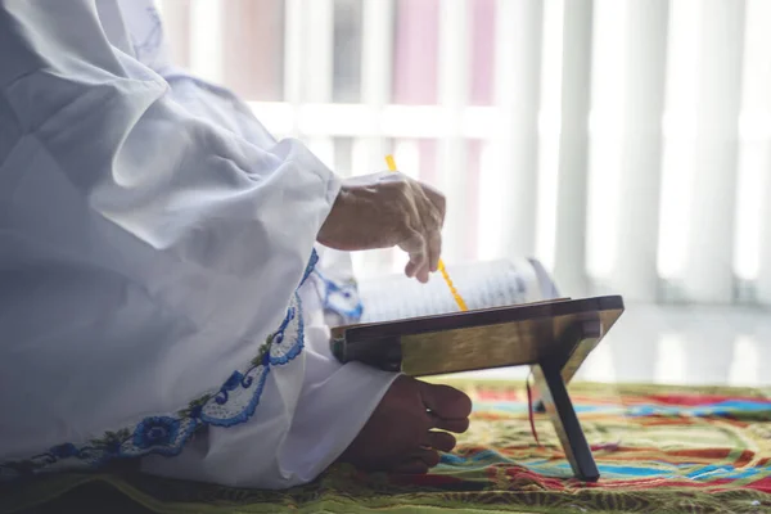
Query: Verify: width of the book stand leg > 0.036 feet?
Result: Yes
